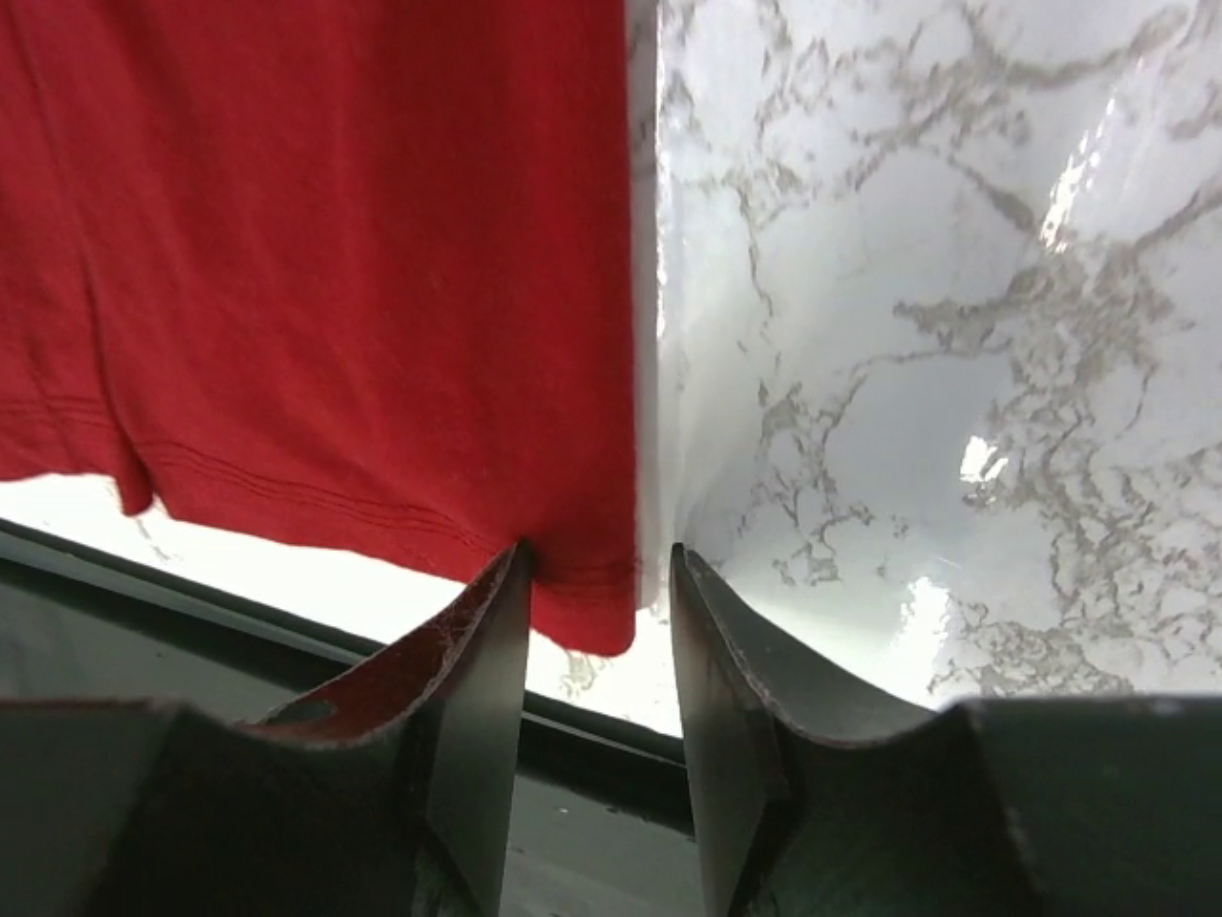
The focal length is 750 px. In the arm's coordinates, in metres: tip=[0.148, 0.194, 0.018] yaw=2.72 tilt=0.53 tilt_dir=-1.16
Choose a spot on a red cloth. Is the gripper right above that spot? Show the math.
Red cloth: at (316, 234)
Where the gripper would land: (605, 553)
Error right in the image ≈ -0.062 m
Error up in the image ≈ 0.059 m
Image right, in the arm's axes = (cos(yaw), sin(yaw)) = (cos(2.72), sin(2.72)) = (-0.912, 0.409)
Image up, in the arm's axes = (-sin(yaw), cos(yaw)) = (-0.409, -0.912)
Move = error right × image right + error up × image up = -0.062 × (-0.912, 0.409) + 0.059 × (-0.409, -0.912) = (0.032, -0.079) m
Target = tip + move = (0.148, 0.194) + (0.032, -0.079) = (0.180, 0.115) m
Distance to move = √(0.032² + (-0.079)²) = 0.085 m
Lined up (within 0.02 m)? 0.085 ≥ 0.02, so no
